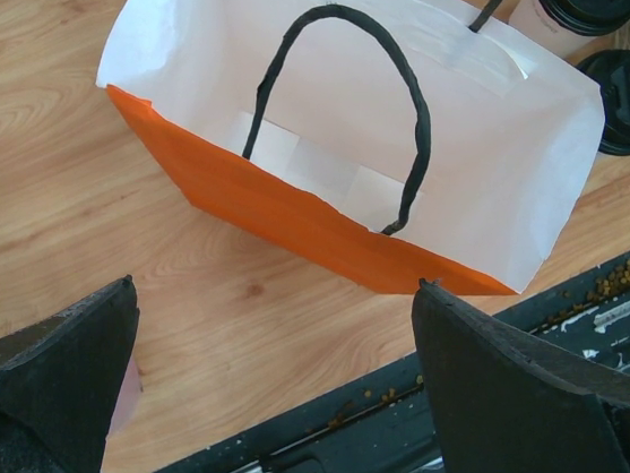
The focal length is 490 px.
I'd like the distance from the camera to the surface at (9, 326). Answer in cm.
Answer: 44.0 centimeters
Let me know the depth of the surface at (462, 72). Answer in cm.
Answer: 26.9 centimeters
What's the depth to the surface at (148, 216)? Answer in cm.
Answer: 46.8 centimeters
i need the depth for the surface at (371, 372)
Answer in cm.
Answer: 48.2 centimeters
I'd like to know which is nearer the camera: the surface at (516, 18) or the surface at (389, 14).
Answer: the surface at (389, 14)
